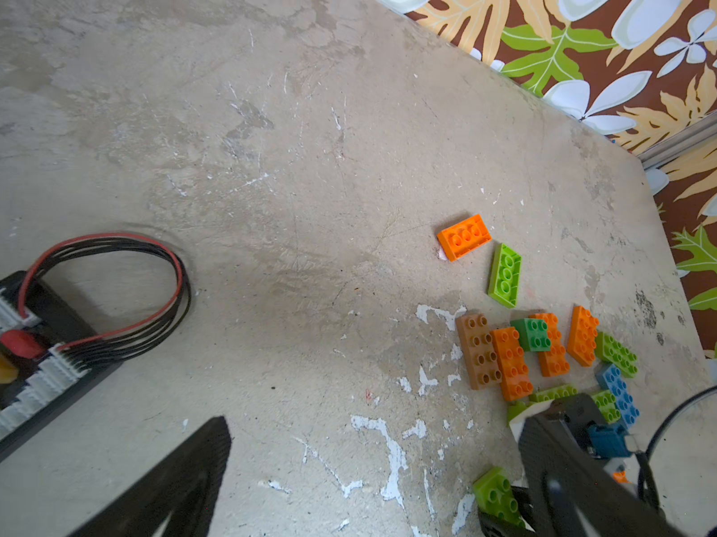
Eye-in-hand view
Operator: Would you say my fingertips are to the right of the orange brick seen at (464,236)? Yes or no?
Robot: no
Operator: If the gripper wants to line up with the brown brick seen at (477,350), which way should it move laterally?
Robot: right
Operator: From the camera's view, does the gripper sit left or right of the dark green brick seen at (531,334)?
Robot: left
